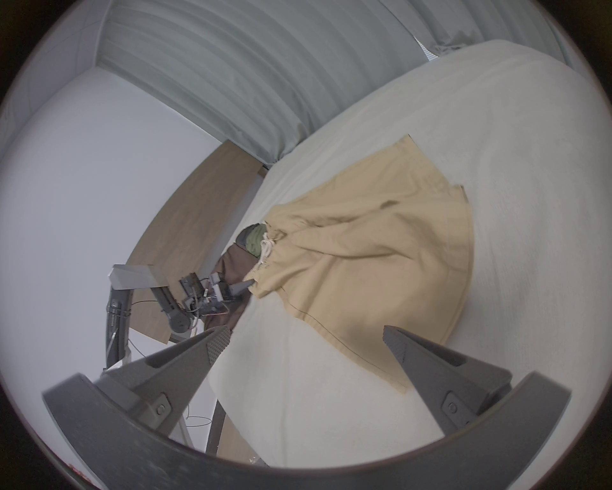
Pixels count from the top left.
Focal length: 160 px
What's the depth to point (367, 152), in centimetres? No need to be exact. 38 centimetres.
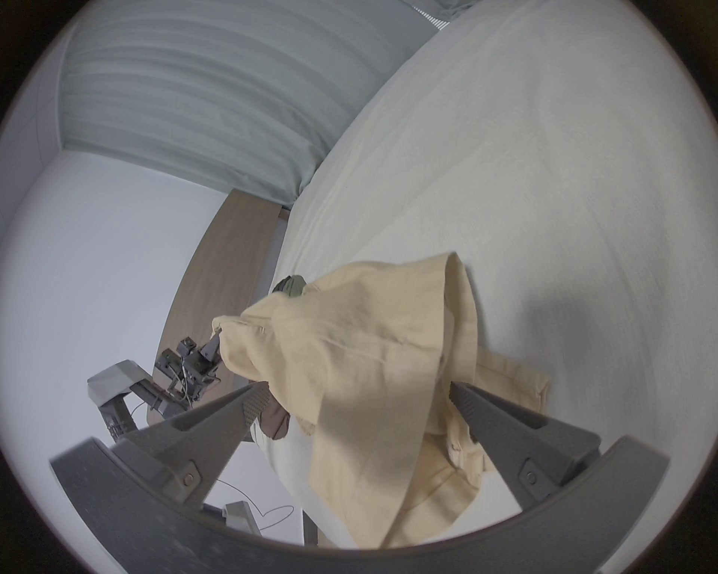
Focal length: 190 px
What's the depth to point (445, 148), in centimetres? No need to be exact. 21 centimetres.
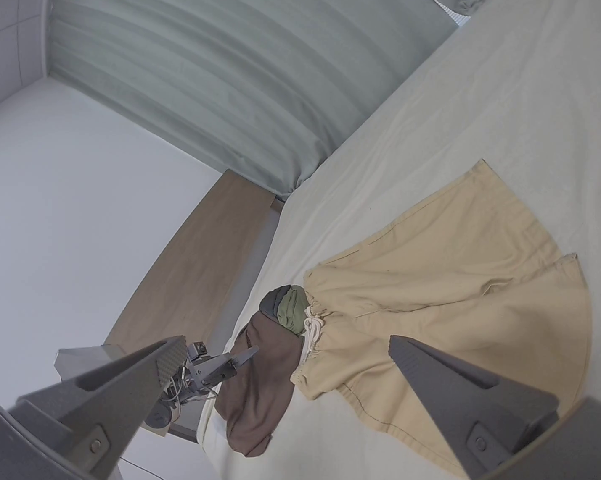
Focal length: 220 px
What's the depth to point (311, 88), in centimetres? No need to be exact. 96 centimetres.
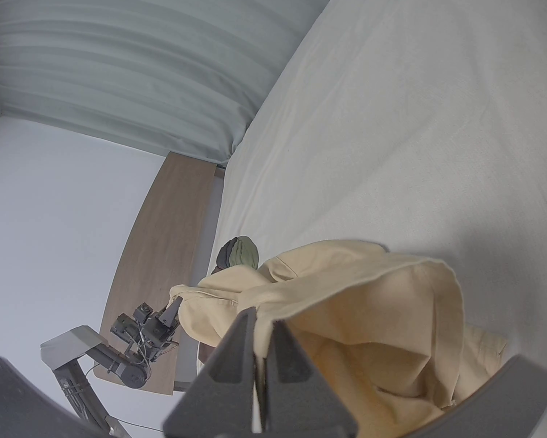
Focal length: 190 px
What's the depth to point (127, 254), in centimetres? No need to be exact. 83 centimetres.
